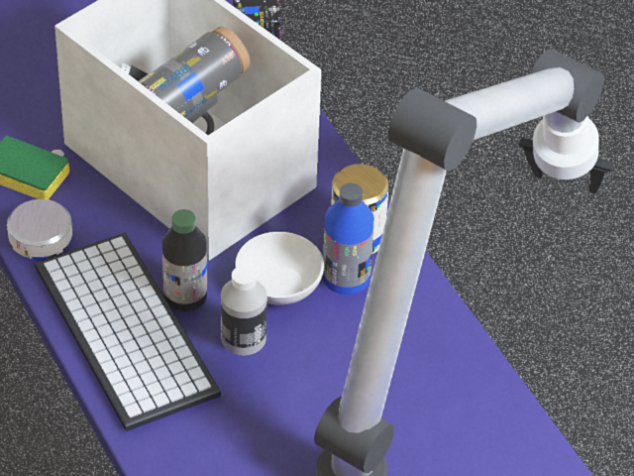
the keyboard at pixel x=127, y=331–the bowl at pixel x=283, y=265 distance - 0.24 meters.
the bowl at pixel x=283, y=265 camera depth - 2.82 meters.
the can at pixel x=40, y=229 depth from viewpoint - 2.81 meters.
depth to the keyboard at pixel x=127, y=331 - 2.71 meters.
depth to the sponge at pixel x=31, y=169 - 2.89 meters.
Euclidean distance the sponge at pixel x=31, y=169 to point x=73, y=124 - 0.09 meters.
